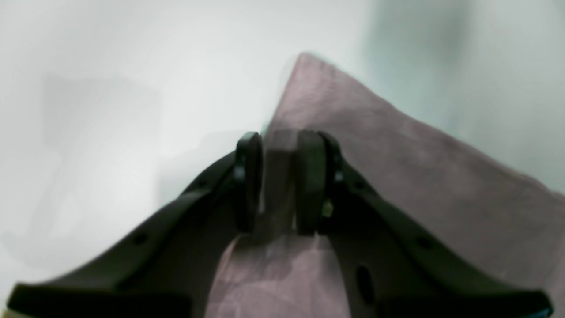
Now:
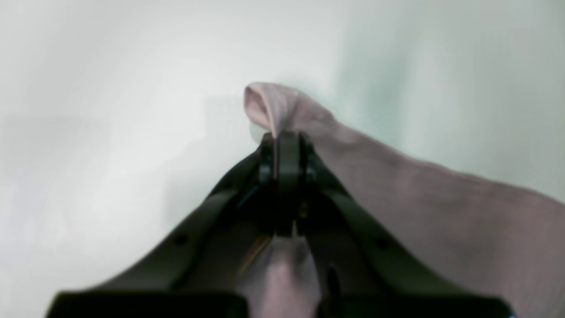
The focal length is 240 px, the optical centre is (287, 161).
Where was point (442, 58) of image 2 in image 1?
[511, 30]
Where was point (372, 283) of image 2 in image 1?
on the gripper
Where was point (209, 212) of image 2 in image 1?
on the gripper
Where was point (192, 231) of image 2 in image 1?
on the gripper
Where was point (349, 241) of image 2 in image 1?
on the gripper
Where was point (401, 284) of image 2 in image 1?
on the gripper
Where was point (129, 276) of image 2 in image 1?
on the gripper
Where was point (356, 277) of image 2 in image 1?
on the gripper
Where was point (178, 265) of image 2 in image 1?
on the gripper
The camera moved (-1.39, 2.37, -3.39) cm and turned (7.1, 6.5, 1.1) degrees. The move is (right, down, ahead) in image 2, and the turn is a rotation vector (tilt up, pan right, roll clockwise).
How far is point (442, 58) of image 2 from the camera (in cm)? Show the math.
In image 1: (511, 30)
Lens distortion: small
Corrected for the turn = (511, 30) rotated by (-7.1, -6.5, -1.1) degrees = (453, 72)
Parallax in y = 72 - 58 = 14 px
Pixels from centre = 72 - 161 = -89 px
Depth = (focal length * move down - pixels from centre * move ahead) / parallax = (240 * 2.37 - (-89) * (-3.39)) / 14 = (568.8 - 301.71) / 14 = 267.09 / 14 = 19.1 cm
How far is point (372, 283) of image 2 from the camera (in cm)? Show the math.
In image 1: it moves with the camera, so can't triangulate
Estimated depth ≈ 5.5 cm
